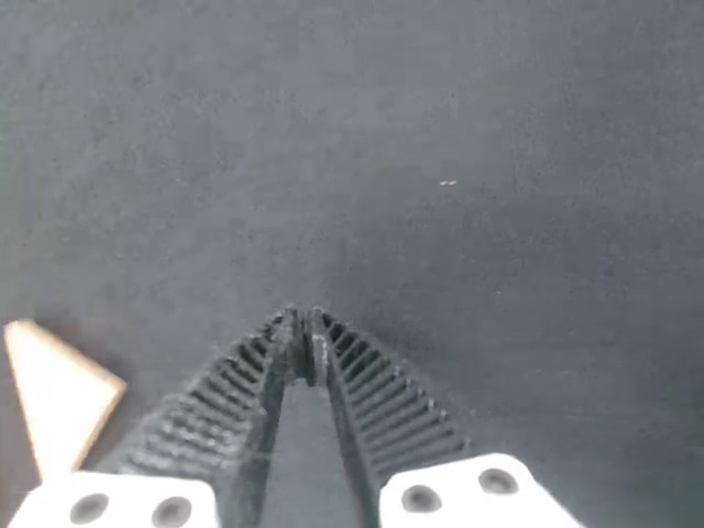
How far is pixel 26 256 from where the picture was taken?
0.470 ft

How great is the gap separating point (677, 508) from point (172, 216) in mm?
165

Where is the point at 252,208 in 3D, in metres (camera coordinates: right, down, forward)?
(-0.026, -0.014, 0.140)

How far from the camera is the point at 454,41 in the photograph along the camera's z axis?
13.4 centimetres

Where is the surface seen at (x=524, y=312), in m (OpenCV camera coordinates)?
(0.049, 0.016, 0.139)

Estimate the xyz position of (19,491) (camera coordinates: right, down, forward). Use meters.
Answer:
(-0.098, 0.070, 0.149)

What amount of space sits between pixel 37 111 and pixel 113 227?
3.8 centimetres

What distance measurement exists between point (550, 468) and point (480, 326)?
0.147ft

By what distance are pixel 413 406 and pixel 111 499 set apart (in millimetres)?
52

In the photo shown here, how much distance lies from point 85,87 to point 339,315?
95 mm

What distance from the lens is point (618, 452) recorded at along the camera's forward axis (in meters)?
0.14

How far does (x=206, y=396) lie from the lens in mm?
95

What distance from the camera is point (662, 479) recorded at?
14.0 cm

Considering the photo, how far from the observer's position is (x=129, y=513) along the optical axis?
0.07 metres

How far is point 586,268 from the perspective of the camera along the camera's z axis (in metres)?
0.14

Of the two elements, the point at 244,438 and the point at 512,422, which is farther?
the point at 512,422

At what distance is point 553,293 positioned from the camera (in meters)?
0.14

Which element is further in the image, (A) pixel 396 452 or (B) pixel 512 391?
(B) pixel 512 391

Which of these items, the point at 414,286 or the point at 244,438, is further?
the point at 414,286

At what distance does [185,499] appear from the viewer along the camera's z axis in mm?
72
